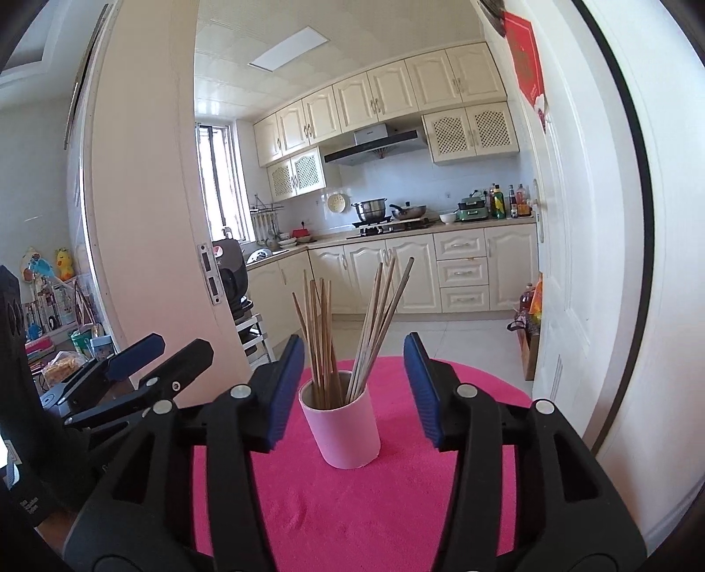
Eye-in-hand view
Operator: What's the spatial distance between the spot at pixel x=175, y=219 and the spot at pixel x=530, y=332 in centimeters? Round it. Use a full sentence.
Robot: A string stretched from the spot at pixel x=175, y=219 to the spot at pixel x=530, y=332 would measure 156 centimeters.
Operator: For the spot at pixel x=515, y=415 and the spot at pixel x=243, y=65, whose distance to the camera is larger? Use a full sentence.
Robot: Between the spot at pixel x=515, y=415 and the spot at pixel x=243, y=65, the one lying at greater depth is the spot at pixel x=243, y=65.
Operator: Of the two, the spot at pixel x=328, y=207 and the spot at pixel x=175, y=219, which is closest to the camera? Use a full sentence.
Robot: Measured from the camera, the closer of the spot at pixel x=328, y=207 and the spot at pixel x=175, y=219 is the spot at pixel x=175, y=219.
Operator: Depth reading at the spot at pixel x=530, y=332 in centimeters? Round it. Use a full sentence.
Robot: Seen from the camera, the spot at pixel x=530, y=332 lies at a depth of 120 centimeters.
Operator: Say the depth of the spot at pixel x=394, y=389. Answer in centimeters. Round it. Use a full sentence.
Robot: In this image, the depth of the spot at pixel x=394, y=389 is roughly 43 centimeters.
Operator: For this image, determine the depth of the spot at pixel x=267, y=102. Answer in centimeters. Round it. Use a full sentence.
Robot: The estimated depth of the spot at pixel x=267, y=102 from the camera is 232 centimeters.
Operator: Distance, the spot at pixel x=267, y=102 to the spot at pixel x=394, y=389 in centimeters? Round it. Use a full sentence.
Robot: The spot at pixel x=267, y=102 and the spot at pixel x=394, y=389 sit about 289 centimeters from each other.
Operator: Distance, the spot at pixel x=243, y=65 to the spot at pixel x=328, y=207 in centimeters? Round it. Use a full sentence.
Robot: The distance from the spot at pixel x=243, y=65 to the spot at pixel x=328, y=207 is 182 centimeters.
